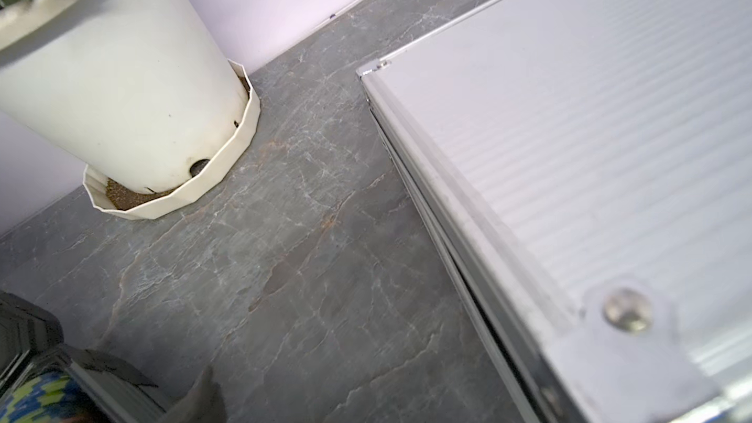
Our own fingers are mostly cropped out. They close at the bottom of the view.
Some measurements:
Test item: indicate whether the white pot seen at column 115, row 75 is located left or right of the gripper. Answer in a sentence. Aligning the TCP with the white pot seen at column 115, row 75 requires a shift to the left.
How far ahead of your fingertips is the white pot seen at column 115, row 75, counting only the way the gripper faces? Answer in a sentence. Depth-wise, along the approach, the white pot seen at column 115, row 75 lies in front of the fingers by 0.165 m.
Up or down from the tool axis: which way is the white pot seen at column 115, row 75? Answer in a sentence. In the tool frame, pointing straight at the white pot seen at column 115, row 75 requires the gripper to move up.
